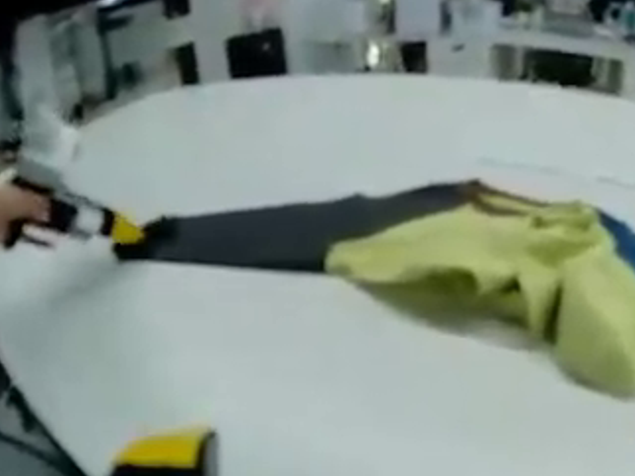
3D dist the large white round table near (365, 390) to the crumpled yellow-green garment near (535, 281):
14.5 cm
front-most of the spot at (379, 4), the large white round table near (365, 390):
The large white round table near (365, 390)
distance from camera to the crumpled yellow-green garment near (535, 281):
26.8 cm
the spot at (527, 287) depth:
26.5 cm
true distance the spot at (511, 263) to the spot at (257, 241):
26.7 cm
